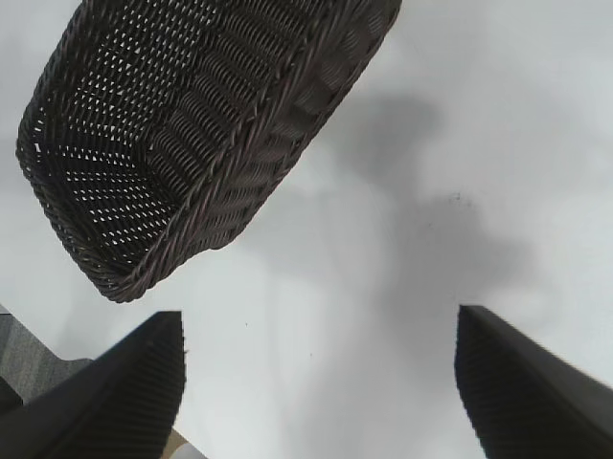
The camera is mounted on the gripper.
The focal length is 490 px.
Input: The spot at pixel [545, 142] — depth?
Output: about 11.2 inches
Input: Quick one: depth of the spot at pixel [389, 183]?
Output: about 12.7 inches
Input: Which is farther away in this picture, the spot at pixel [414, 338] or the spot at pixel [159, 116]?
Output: the spot at pixel [159, 116]
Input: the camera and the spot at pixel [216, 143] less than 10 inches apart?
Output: no
